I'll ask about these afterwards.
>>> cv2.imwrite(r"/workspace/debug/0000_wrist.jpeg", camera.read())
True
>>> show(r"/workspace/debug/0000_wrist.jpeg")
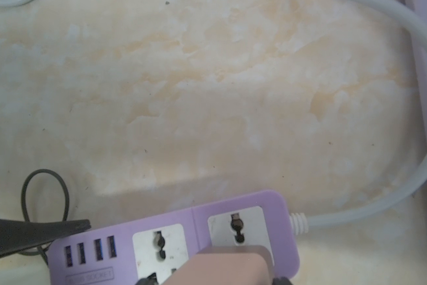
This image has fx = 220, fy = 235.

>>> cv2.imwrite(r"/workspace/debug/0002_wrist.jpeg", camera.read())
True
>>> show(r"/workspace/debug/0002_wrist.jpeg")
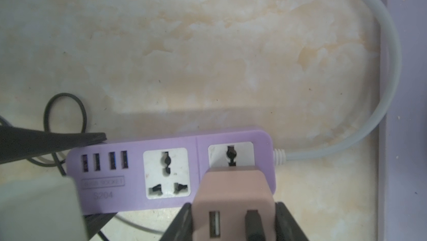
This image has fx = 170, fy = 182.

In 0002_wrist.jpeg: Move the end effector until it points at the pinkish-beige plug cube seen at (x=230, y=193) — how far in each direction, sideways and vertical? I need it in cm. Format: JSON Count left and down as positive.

{"left_cm": 0.2, "down_cm": -1.4}

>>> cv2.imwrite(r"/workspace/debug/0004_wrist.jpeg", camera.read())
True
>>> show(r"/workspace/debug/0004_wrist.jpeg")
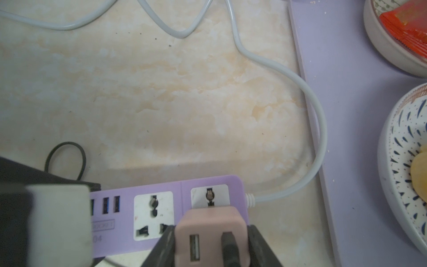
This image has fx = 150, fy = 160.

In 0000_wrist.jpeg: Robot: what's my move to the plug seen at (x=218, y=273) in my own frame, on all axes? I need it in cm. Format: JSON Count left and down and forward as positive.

{"left_cm": -0.1, "down_cm": -1.0, "forward_cm": -0.6}

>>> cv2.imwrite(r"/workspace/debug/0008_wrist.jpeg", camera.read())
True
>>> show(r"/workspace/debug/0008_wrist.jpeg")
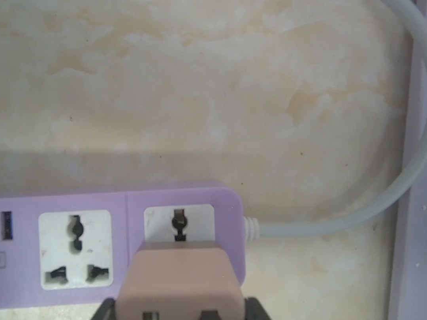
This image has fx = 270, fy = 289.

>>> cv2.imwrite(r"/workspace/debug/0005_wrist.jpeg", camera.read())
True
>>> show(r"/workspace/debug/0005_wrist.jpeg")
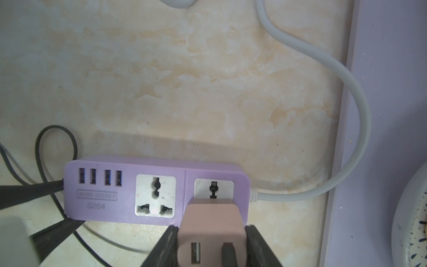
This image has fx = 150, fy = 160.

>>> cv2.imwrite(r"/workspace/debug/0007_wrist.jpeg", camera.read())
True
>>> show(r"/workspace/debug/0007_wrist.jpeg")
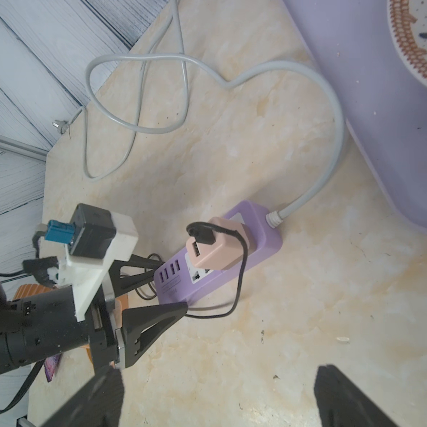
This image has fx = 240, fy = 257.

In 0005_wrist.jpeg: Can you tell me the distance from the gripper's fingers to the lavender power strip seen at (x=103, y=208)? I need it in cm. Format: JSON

{"estimate_cm": 9.6}

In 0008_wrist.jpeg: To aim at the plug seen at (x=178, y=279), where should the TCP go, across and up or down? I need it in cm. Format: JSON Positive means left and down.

{"left_cm": 0.1, "down_cm": -1.4}

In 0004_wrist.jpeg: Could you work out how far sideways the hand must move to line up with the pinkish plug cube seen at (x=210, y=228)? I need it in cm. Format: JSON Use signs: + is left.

{"left_cm": 0.1}

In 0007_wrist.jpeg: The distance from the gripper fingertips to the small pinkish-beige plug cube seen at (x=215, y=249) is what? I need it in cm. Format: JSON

{"estimate_cm": 9.9}

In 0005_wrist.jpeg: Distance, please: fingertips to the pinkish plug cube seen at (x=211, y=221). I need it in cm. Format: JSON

{"estimate_cm": 0.6}

